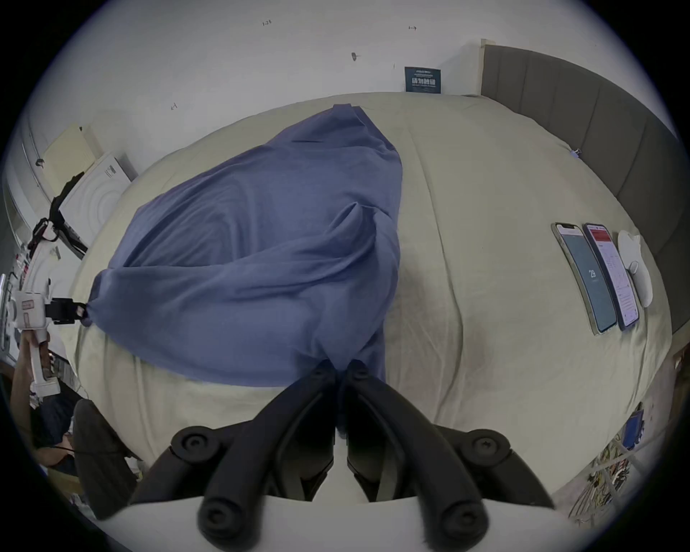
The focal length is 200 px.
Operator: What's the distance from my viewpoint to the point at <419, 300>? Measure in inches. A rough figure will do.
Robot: It's 6 in away.
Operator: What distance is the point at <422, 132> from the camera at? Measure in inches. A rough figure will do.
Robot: It's about 11 in away.
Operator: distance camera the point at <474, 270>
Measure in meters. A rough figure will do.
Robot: It's 0.15 m away.
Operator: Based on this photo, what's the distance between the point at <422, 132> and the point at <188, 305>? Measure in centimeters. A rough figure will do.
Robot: Roughly 43 cm in a straight line.
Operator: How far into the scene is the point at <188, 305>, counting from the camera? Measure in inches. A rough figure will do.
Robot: About 6 in.
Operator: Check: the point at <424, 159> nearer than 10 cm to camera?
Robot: no
